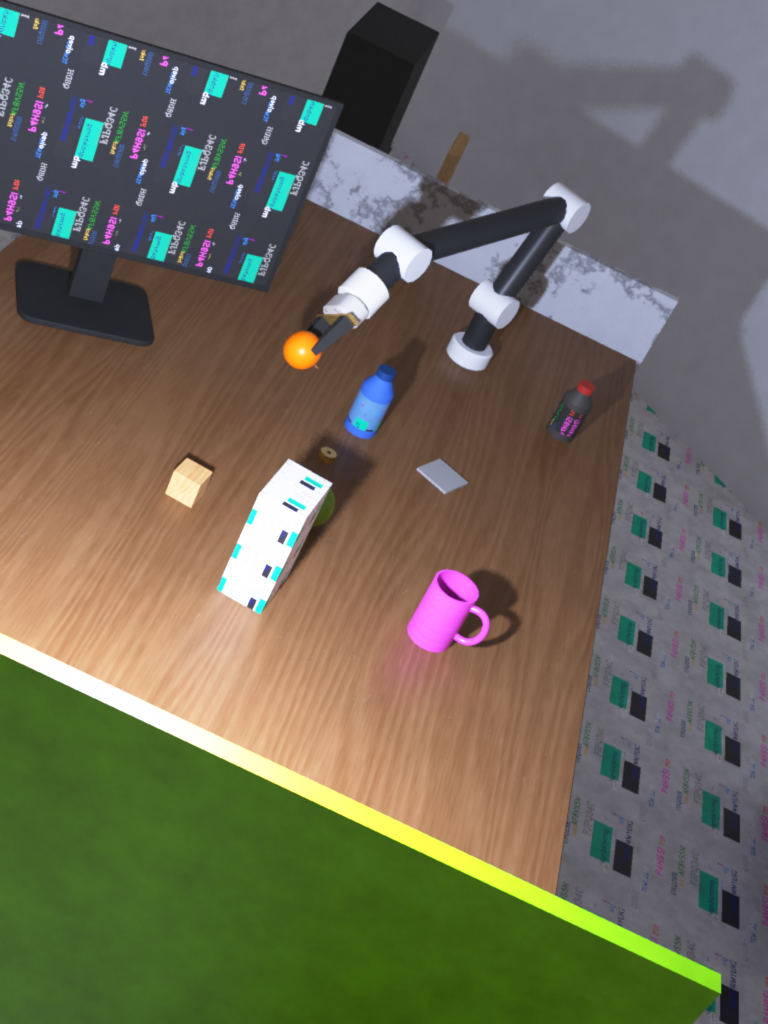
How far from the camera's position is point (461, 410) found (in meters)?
2.524

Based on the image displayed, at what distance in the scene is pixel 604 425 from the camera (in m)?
2.695

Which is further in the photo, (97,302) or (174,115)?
(97,302)

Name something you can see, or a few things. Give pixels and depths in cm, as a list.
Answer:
- box (273, 535): 182.6 cm

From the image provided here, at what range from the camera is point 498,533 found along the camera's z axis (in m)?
2.270

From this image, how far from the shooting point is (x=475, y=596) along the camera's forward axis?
195.4 centimetres

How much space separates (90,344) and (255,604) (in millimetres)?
586

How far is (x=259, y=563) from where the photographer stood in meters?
1.855

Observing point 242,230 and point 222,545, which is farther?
point 242,230

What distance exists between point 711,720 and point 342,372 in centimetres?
170.1

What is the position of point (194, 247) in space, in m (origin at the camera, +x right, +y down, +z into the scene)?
(-0.302, -0.422, 2.267)

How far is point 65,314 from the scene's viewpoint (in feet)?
7.354

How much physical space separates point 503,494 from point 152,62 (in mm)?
876

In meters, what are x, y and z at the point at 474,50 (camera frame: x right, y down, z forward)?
(0.347, -1.769, 5.447)

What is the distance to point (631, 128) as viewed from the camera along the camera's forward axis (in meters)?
4.881

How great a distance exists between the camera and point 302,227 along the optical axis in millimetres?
2832

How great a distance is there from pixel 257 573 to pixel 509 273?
96.1 cm

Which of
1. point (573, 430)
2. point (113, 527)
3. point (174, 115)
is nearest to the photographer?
point (113, 527)
